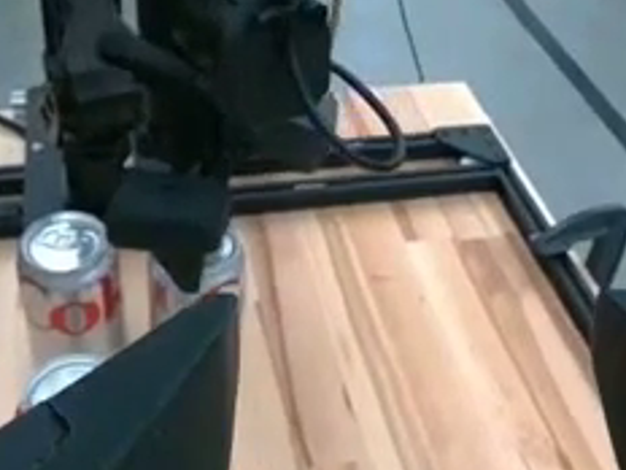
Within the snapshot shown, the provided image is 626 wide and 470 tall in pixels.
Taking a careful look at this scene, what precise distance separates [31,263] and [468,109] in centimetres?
51.9

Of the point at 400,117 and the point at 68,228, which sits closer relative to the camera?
the point at 68,228

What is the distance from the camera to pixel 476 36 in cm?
275.9

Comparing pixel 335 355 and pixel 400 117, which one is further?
pixel 400 117

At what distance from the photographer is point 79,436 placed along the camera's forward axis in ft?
0.229

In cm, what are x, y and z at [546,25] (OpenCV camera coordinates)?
(77.9, -69.7, 284.2)

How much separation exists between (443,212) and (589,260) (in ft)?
0.448

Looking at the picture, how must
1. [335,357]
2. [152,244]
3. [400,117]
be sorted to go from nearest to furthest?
[152,244], [335,357], [400,117]

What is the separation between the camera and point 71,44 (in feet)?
2.030

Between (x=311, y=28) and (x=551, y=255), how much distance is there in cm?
41.4

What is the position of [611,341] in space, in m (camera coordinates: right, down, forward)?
(0.035, 0.012, 0.101)

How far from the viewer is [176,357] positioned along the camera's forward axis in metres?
0.087

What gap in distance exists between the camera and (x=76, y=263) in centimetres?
55.7

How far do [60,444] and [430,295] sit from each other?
67.1 centimetres

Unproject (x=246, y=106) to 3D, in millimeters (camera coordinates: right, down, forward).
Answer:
(-31, -63, 423)

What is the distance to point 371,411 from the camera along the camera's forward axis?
0.638 m

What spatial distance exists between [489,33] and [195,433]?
2.838 meters

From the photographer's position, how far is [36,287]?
0.556 m

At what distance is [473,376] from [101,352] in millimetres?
275

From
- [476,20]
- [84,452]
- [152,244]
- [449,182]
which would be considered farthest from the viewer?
[476,20]

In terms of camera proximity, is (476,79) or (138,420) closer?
(138,420)

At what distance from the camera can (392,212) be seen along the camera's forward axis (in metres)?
0.799

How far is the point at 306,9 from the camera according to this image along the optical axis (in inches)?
15.91
